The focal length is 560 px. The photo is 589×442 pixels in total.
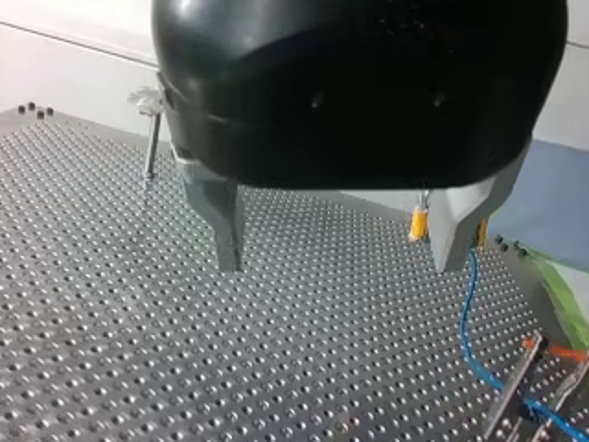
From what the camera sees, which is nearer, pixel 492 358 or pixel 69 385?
pixel 69 385

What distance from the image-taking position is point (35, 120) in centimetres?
83.8

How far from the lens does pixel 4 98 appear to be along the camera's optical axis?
1.390m

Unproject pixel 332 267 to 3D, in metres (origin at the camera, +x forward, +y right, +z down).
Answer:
(0.645, 0.044, 0.054)

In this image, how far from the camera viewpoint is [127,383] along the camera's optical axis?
393mm

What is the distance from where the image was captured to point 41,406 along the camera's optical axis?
0.355 metres

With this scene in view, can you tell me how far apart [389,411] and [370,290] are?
0.199 metres

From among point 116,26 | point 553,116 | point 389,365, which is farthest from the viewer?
point 553,116

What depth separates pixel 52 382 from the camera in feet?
1.234

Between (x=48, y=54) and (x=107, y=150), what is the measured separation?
0.680 m

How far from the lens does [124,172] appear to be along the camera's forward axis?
743mm

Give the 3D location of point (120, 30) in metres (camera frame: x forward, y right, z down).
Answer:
(1.305, -0.400, -0.437)

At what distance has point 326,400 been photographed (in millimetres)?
431

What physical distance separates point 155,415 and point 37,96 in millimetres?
1214

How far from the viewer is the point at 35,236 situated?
21.28 inches

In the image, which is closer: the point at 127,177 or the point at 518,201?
the point at 127,177

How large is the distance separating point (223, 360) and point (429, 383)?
183 mm

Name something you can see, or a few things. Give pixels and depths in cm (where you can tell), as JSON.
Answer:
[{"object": "blue cable", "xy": [464, 328]}, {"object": "forked metal clip", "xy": [567, 387], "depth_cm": 25.8}]
